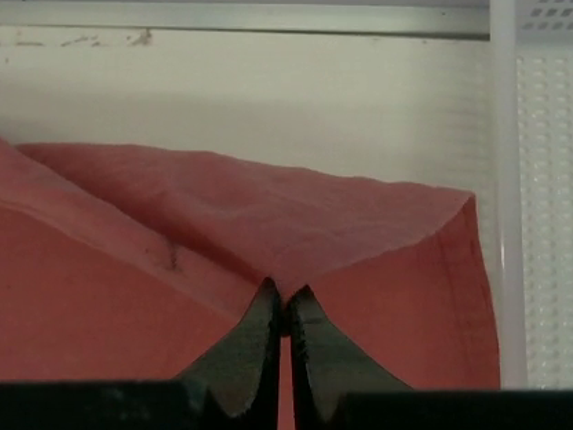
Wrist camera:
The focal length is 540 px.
(1) Between point (x=354, y=155) and point (x=514, y=383), how far is it?
(a) 0.368 meters
(b) 0.261 meters
(c) 0.132 meters
(d) 0.185 meters
Solution: (d)
(2) Where along the depth axis is point (x=416, y=131), counting from the camera?
(a) 0.390 meters
(b) 0.267 meters
(c) 0.570 meters
Solution: (a)
(3) i need the depth for point (x=26, y=22)
(a) 0.403 meters
(b) 0.260 meters
(c) 0.109 meters
(d) 0.168 meters
Solution: (a)
(4) What's the 3D distance point (x=26, y=22) to point (x=514, y=354)?
(a) 0.400 meters
(b) 0.195 meters
Solution: (a)
(5) depth from camera for point (x=514, y=354)
(a) 0.141 meters
(b) 0.279 meters
Solution: (b)
(6) Identify the one closer to the camera: point (x=481, y=323) or point (x=514, y=383).
(a) point (x=481, y=323)
(b) point (x=514, y=383)
Solution: (b)
